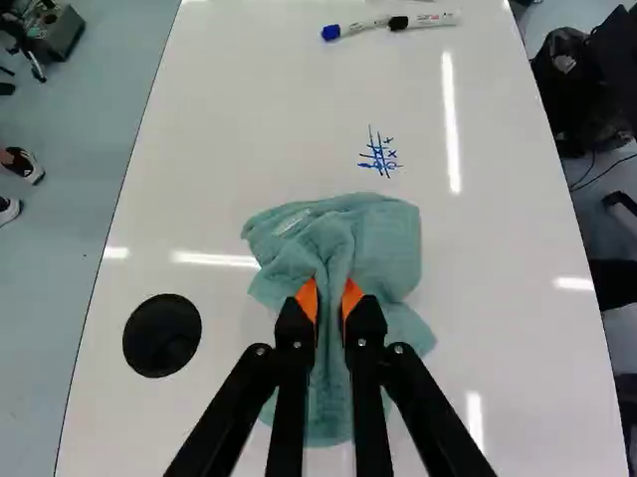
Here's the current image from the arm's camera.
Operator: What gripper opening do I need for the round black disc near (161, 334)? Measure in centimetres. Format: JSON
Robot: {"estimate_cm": 9.1}
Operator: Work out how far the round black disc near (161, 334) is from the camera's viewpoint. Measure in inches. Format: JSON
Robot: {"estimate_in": 10.6}
